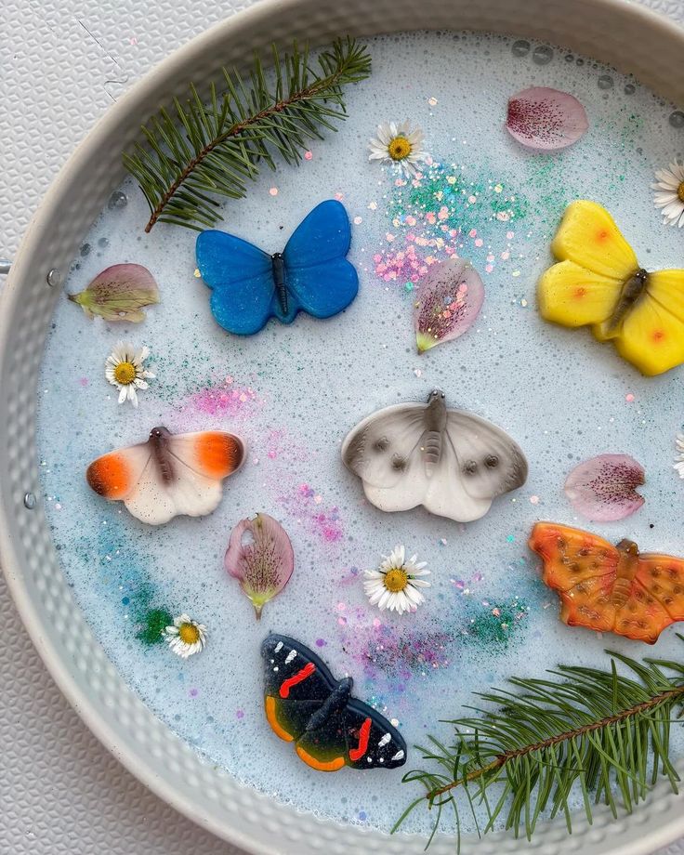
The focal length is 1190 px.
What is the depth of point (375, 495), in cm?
42.1
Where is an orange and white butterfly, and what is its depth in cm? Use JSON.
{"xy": [169, 474], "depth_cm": 42.2}
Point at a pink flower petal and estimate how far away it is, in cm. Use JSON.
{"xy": [259, 559], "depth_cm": 42.7}
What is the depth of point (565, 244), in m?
0.411
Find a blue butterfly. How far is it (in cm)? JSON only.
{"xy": [280, 273], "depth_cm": 41.5}
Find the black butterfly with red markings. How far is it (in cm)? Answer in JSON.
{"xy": [324, 713], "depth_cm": 42.4}
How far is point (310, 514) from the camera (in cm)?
43.0
